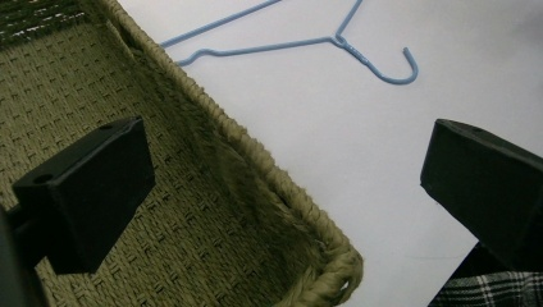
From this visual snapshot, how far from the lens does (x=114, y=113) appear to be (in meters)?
0.247

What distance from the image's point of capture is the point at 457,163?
76 mm

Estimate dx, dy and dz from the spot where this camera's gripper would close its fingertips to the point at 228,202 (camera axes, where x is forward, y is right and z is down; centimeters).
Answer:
(9.9, -3.7, 4.1)

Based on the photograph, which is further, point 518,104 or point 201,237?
point 518,104

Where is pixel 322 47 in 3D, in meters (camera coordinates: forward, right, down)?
(0.312, 0.057, -0.119)

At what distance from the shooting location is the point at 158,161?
0.222 metres

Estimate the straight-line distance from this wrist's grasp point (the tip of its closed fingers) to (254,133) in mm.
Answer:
138

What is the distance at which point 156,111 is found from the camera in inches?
9.86

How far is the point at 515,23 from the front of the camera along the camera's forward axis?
1.165 feet

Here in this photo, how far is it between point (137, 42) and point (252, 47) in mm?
195

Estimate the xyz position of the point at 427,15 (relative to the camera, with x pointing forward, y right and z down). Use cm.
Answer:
(35.6, 20.1, -17.8)

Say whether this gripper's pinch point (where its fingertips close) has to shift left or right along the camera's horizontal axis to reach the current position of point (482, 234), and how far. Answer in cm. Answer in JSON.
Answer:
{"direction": "right", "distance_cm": 4.9}

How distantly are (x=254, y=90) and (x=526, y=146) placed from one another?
0.839 ft

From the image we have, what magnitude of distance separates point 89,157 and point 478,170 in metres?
0.095

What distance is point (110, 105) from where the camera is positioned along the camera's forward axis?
0.252 meters

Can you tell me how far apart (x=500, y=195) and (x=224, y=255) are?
0.524 feet

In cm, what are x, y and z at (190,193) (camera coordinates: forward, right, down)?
(20.9, -6.1, 3.0)

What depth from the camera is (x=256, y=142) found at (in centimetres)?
8.8

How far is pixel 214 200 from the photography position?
20.8cm

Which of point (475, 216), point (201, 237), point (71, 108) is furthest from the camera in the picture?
point (71, 108)

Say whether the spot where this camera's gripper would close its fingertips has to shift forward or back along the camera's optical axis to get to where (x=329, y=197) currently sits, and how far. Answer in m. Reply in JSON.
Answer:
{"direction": "forward", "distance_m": 0.105}

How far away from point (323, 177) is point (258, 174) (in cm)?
14.4

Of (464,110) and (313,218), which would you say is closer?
(313,218)

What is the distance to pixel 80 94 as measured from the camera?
10.13 inches

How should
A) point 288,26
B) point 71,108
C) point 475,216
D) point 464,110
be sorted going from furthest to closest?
point 288,26
point 464,110
point 71,108
point 475,216

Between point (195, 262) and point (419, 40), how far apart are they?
13.36 inches

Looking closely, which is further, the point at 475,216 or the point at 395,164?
the point at 395,164
